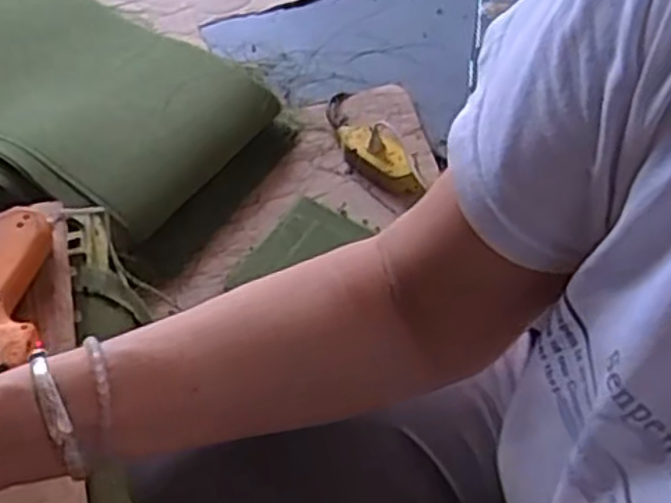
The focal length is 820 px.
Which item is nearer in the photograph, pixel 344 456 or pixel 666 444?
pixel 666 444

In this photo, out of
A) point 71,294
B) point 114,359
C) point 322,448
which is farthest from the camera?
point 71,294

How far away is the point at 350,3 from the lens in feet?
4.46

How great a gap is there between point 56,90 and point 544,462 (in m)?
0.94

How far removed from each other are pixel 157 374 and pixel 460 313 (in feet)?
0.47

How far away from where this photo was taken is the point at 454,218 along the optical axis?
367 millimetres

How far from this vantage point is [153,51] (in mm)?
1172

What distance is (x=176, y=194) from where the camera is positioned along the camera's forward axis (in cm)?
107.5

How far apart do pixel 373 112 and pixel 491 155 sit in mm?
878

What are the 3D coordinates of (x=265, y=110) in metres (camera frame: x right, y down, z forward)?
(-0.100, -0.202, 1.160)

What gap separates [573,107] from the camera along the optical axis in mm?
302

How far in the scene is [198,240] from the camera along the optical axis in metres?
1.07

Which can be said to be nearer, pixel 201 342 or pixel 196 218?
pixel 201 342

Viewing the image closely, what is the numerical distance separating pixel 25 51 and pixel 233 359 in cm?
95.7

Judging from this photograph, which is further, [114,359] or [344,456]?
[344,456]

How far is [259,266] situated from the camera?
1.06m

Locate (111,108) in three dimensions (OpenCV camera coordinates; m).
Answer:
(-0.303, -0.193, 1.091)

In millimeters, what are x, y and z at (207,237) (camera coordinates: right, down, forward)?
(-170, -18, 1083)

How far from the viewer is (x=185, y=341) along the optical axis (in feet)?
1.26

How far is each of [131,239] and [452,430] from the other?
24.89 inches

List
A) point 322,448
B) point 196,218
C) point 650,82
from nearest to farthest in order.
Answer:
point 650,82
point 322,448
point 196,218

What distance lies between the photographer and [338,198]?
1112mm

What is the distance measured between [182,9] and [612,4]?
116.1cm
